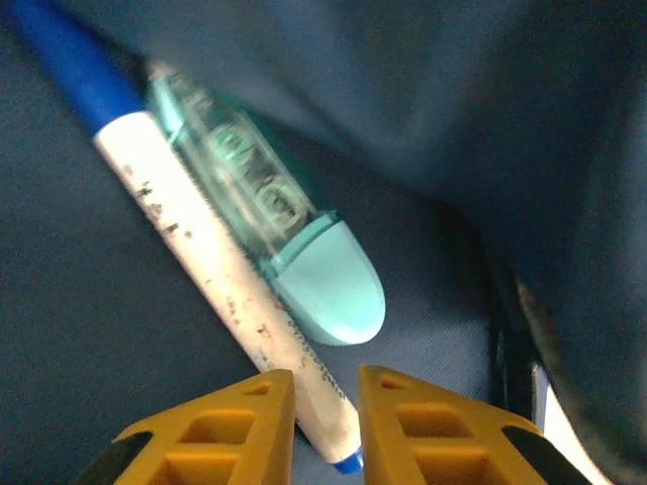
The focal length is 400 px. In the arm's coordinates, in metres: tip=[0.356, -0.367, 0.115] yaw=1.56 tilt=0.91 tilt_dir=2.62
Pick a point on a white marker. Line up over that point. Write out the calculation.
White marker: at (217, 269)
Spot straight below the gripper: (313, 388)
Error right in the image ≈ -0.025 m
Error up in the image ≈ 0.029 m
Image right, in the arm's axes = (cos(yaw), sin(yaw)) = (cos(1.56), sin(1.56)) = (0.011, 1.000)
Image up, in the arm's axes = (-sin(yaw), cos(yaw)) = (-1.000, 0.011)
Move = error right × image right + error up × image up = -0.025 × (0.011, 1.000) + 0.029 × (-1.000, 0.011) = (-0.029, -0.025) m
Target = tip + move = (0.356, -0.367) + (-0.029, -0.025) = (0.327, -0.392) m
Distance to move = √((-0.029)² + (-0.025)²) = 0.038 m
Lined up to begin with (within 0.02 m)? 0.038 ≥ 0.02, so no
